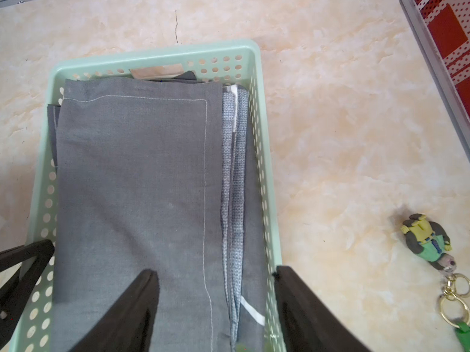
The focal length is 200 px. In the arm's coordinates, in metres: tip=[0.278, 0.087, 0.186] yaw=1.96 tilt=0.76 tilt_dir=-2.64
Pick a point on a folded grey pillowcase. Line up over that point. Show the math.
Folded grey pillowcase: pixel (136, 179)
Going straight down, the gripper lands at: (224, 259)
Gap right in the picture ~ -0.095 m
Gap up in the picture ~ 0.076 m
Picture right, in the arm's axes = (cos(yaw), sin(yaw)) = (cos(1.96), sin(1.96)) = (-0.379, 0.925)
Picture up, in the arm's axes = (-sin(yaw), cos(yaw)) = (-0.925, -0.379)
Move = gap right * picture right + gap up * picture up = -0.095 * (-0.379, 0.925) + 0.076 * (-0.925, -0.379) = (-0.034, -0.117) m
Goal = tip + move = (0.278, 0.087) + (-0.034, -0.117) = (0.244, -0.030) m
Distance to move = sqrt((-0.034)**2 + (-0.117)**2) = 0.122 m
Lined up already (within 0.02 m)? 0.122 >= 0.02, so no
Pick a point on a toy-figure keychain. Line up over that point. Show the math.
Toy-figure keychain: pixel (428, 244)
Going straight down, the gripper lands at: (224, 259)
Gap right in the picture ~ 0.227 m
Gap up in the picture ~ 0.014 m
Picture right, in the arm's axes = (cos(yaw), sin(yaw)) = (cos(1.96), sin(1.96)) = (-0.379, 0.925)
Picture up, in the arm's axes = (-sin(yaw), cos(yaw)) = (-0.925, -0.379)
Move = gap right * picture right + gap up * picture up = 0.227 * (-0.379, 0.925) + 0.014 * (-0.925, -0.379) = (-0.099, 0.205) m
Goal = tip + move = (0.278, 0.087) + (-0.099, 0.205) = (0.179, 0.292) m
Distance to move = sqrt((-0.099)**2 + 0.205**2) = 0.228 m
Lined up already (within 0.02 m)? 0.228 >= 0.02, so no
